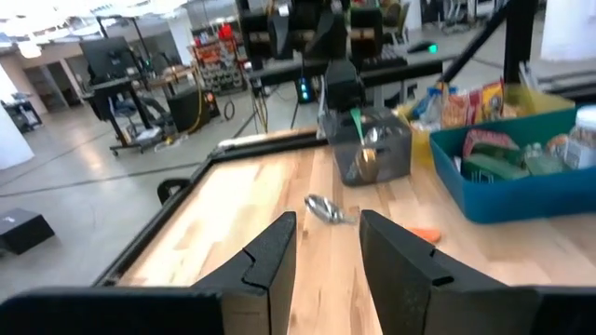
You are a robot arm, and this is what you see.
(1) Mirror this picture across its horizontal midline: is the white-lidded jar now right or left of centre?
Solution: right
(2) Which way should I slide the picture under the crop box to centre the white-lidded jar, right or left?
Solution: left
